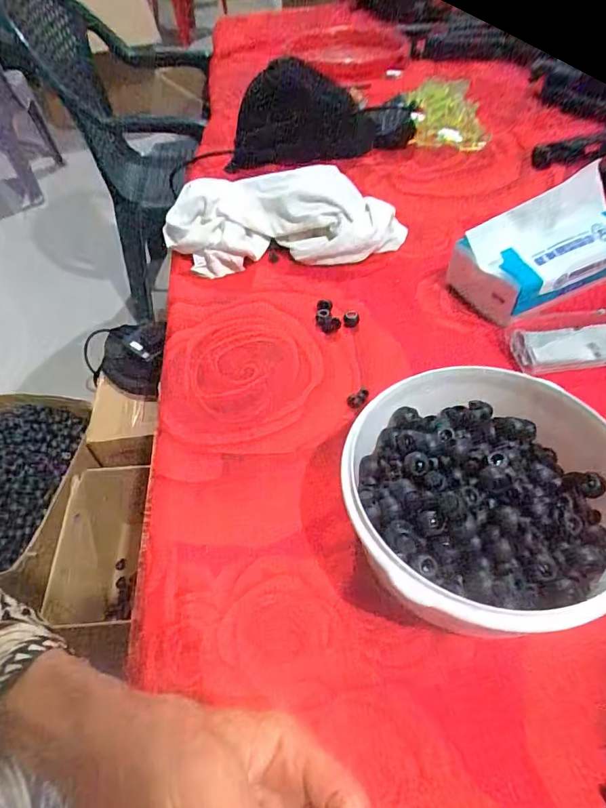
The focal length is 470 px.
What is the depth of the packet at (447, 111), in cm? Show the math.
Edges: (412, 139), (488, 139)
Real size ≈ 11.8 cm
Apparent size = 488 - 412 = 76 px
Distance = focal length × real size / apparent size = 470 × 11.8 / 76 = 73.0 cm
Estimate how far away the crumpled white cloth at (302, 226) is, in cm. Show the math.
Edges: (163, 233), (394, 208)
Real size ≈ 26.2 cm
Apparent size = √((394 - 163)² + (233 - 208)²) = 232 px
Distance = focal length × real size / apparent size = 470 × 26.2 / 232 = 53.1 cm
